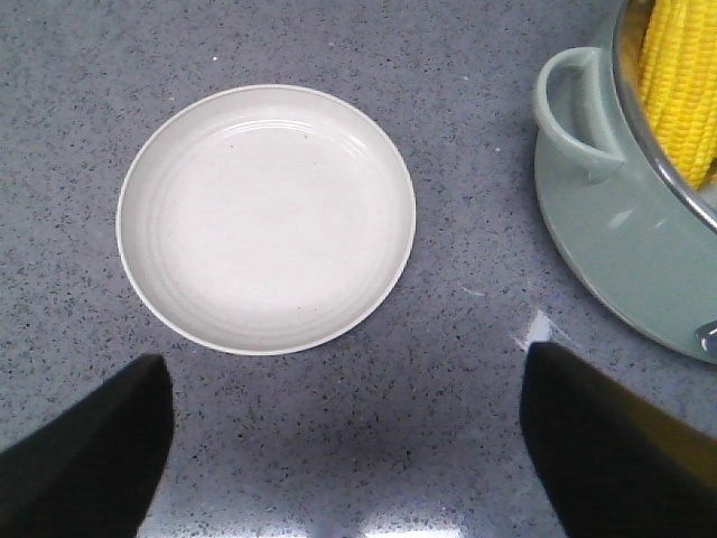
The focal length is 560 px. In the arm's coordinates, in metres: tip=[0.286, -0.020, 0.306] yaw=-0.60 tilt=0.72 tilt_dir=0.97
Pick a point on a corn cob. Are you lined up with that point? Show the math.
Corn cob: pixel (678, 56)
Where the gripper would land if lowered straight down: (335, 424)
Error right in the image ≈ 0.172 m
Error up in the image ≈ 0.178 m
Image right, in the arm's axes = (cos(yaw), sin(yaw)) = (cos(-0.60), sin(-0.60)) = (0.825, -0.565)
Image up, in the arm's axes = (-sin(yaw), cos(yaw)) = (0.565, 0.825)
Move = error right * image right + error up * image up = 0.172 * (0.825, -0.565) + 0.178 * (0.565, 0.825) = (0.242, 0.050) m
Target = tip + move = (0.286, -0.020) + (0.242, 0.050) = (0.528, 0.030) m
Length of the move = sqrt(0.242^2 + 0.050^2) = 0.247 m
Lined up (within 0.02 m)? 0.247 >= 0.02, so no
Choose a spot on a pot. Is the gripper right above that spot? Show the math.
Pot: pixel (629, 224)
Where the gripper would land if lowered straight down: (335, 424)
Error right in the image ≈ 0.149 m
Error up in the image ≈ 0.097 m
Image right, in the arm's axes = (cos(yaw), sin(yaw)) = (cos(-0.60), sin(-0.60)) = (0.825, -0.565)
Image up, in the arm's axes = (-sin(yaw), cos(yaw)) = (0.565, 0.825)
Move = error right * image right + error up * image up = 0.149 * (0.825, -0.565) + 0.097 * (0.565, 0.825) = (0.178, -0.004) m
Target = tip + move = (0.286, -0.020) + (0.178, -0.004) = (0.464, -0.024) m
Length of the move = sqrt(0.178^2 + (-0.004)^2) = 0.178 m
Lined up (within 0.02 m)? 0.178 >= 0.02, so no
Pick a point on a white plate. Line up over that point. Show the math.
White plate: pixel (267, 207)
Where the gripper would land if lowered straight down: (335, 424)
Error right in the image ≈ -0.050 m
Error up in the image ≈ 0.142 m
Image right, in the arm's axes = (cos(yaw), sin(yaw)) = (cos(-0.60), sin(-0.60)) = (0.825, -0.565)
Image up, in the arm's axes = (-sin(yaw), cos(yaw)) = (0.565, 0.825)
Move = error right * image right + error up * image up = -0.050 * (0.825, -0.565) + 0.142 * (0.565, 0.825) = (0.039, 0.145) m
Target = tip + move = (0.286, -0.020) + (0.039, 0.145) = (0.325, 0.125) m
Length of the move = sqrt(0.039^2 + 0.145^2) = 0.150 m
Lined up before moving (within 0.02 m)? 0.150 >= 0.02, so no
